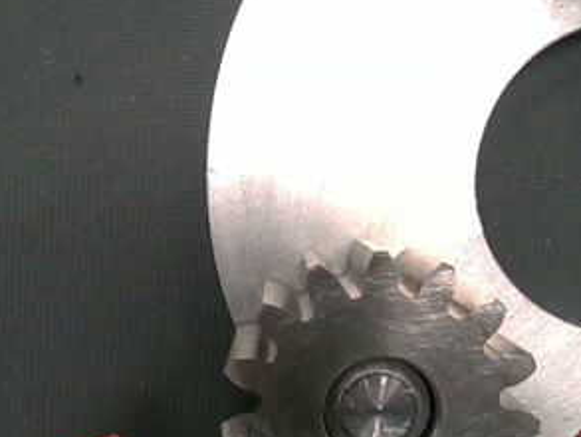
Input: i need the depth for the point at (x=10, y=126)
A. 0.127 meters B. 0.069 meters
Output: A
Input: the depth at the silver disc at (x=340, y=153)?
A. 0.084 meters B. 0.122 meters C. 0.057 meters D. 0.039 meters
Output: B
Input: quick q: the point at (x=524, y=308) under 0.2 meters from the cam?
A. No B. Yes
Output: B
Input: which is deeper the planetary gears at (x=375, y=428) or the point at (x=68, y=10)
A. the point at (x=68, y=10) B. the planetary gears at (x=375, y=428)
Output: A
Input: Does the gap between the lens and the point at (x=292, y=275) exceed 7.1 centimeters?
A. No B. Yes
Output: B
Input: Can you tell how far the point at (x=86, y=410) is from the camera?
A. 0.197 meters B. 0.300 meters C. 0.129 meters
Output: C
